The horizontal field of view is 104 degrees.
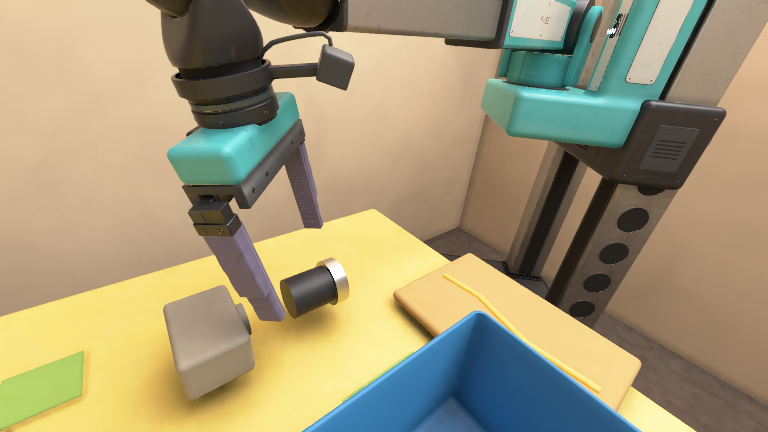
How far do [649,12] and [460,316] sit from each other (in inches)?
24.12

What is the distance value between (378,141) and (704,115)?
3.240ft

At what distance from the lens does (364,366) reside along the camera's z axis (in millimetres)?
345

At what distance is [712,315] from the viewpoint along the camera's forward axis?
46.47 inches

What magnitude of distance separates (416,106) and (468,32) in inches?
39.94

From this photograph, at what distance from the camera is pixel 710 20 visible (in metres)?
0.52

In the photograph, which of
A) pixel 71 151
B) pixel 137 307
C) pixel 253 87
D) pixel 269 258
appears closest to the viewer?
pixel 253 87

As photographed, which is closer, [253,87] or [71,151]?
[253,87]

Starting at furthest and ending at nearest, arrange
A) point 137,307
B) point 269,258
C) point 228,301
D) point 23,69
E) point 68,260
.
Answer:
point 68,260 → point 23,69 → point 269,258 → point 137,307 → point 228,301

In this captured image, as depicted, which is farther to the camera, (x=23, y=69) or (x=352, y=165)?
(x=352, y=165)

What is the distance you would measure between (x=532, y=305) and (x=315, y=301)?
299 millimetres

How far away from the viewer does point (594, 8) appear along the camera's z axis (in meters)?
0.64

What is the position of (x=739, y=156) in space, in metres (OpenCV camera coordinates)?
(1.213, -0.203, 1.028)

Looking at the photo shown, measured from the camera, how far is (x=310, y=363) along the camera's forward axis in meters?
0.34

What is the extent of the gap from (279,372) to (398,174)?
1230mm

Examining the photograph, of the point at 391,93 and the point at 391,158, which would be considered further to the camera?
the point at 391,158

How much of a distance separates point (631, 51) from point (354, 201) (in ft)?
3.43

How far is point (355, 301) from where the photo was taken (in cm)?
43.1

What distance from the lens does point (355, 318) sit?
405mm

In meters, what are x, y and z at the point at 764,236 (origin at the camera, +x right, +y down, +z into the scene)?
(1.299, 0.070, 1.028)

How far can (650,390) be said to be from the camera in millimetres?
1138

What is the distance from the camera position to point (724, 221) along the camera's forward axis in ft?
3.59

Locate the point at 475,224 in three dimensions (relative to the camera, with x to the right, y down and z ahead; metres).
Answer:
(0.598, 0.056, 1.969)
